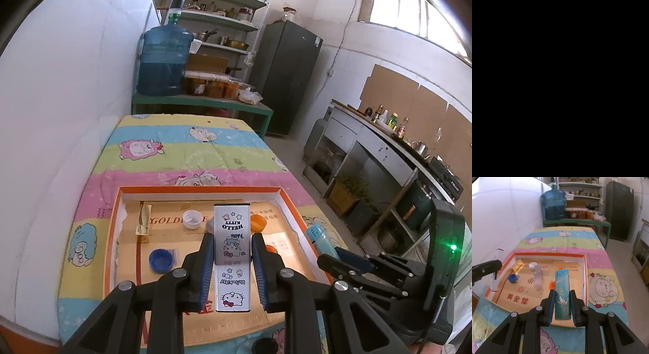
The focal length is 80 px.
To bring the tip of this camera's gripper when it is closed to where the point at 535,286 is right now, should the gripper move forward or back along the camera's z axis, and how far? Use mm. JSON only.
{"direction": "forward", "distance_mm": 85}

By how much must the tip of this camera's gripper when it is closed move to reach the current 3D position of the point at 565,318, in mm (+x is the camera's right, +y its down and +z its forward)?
(1, 24, -35)

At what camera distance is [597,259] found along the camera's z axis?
1.020ft

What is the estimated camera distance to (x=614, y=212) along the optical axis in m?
1.25

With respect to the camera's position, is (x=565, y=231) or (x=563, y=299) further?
(x=565, y=231)

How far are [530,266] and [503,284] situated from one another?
4.64 inches

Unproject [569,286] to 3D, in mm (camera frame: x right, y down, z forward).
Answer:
(13, 32, 122)

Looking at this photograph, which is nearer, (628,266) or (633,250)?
(628,266)

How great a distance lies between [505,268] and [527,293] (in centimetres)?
15.7

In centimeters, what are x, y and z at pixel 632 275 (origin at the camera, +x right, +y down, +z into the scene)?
(101.9, 12.2, 84.9)

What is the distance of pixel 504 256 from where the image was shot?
37.6 centimetres

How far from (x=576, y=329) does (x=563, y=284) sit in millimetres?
115

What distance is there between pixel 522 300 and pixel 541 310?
16.2cm

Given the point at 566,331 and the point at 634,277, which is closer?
the point at 566,331

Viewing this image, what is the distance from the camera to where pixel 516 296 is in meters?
0.21

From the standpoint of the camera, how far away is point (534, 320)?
0.06 m

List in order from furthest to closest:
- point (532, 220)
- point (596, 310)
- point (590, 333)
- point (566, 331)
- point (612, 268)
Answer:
point (532, 220) → point (612, 268) → point (596, 310) → point (566, 331) → point (590, 333)

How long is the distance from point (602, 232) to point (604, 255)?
2.06 meters

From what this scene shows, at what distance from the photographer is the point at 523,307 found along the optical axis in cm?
18.5

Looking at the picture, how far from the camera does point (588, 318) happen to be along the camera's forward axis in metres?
0.06

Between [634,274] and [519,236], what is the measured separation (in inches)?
55.96

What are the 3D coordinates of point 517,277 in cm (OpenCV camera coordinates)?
(-14.5, 3.9, 25.4)

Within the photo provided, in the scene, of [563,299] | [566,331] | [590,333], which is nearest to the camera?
[590,333]

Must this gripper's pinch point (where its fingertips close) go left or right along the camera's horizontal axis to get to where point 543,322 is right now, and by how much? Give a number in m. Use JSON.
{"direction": "left", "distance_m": 0.021}

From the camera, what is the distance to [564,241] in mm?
438

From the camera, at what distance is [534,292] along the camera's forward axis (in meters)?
0.22

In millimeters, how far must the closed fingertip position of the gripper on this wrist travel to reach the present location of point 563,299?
18
